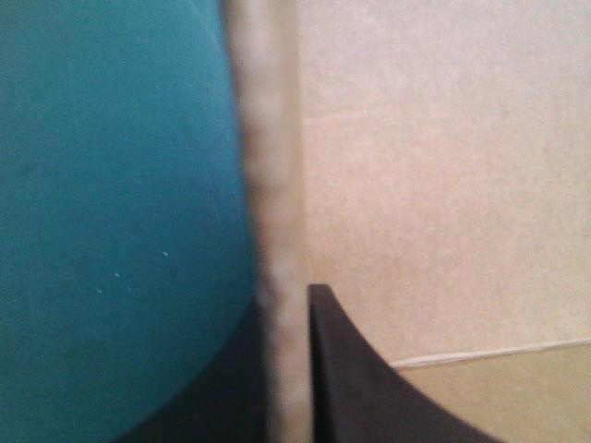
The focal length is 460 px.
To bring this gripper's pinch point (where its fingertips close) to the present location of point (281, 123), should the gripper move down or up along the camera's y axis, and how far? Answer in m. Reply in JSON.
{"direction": "up", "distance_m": 0.071}

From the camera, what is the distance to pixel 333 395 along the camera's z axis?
0.230ft

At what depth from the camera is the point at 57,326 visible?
264mm

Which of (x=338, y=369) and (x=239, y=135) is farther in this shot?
(x=239, y=135)

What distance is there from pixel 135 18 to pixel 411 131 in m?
0.167

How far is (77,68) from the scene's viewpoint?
263 mm

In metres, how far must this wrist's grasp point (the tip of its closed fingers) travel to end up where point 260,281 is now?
0.138

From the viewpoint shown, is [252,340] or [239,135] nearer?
[252,340]

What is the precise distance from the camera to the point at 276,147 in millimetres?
240

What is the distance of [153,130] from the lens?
0.857 ft

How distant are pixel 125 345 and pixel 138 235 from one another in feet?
0.208

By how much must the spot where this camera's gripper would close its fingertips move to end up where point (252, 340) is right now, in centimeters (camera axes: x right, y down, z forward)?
(-0.9, -0.4, -3.1)

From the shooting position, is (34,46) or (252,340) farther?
(34,46)

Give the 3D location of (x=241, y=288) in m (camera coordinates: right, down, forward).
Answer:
(-0.029, 0.051, 0.260)

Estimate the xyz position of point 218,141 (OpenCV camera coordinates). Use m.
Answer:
(-0.042, -0.033, 0.260)

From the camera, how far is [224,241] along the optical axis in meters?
0.260

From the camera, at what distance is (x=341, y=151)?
22.5cm

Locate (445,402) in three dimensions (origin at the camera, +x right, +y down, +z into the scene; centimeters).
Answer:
(7.8, 10.3, 23.3)

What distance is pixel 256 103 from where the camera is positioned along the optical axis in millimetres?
243

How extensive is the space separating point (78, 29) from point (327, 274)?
19.6cm

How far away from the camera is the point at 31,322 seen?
26.5 centimetres

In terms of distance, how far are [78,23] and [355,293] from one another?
216mm

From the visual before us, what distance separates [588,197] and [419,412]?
0.201m

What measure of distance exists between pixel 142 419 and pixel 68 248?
0.350 ft

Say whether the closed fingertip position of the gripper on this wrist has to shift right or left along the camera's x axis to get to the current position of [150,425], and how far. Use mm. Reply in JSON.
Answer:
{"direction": "left", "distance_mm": 21}
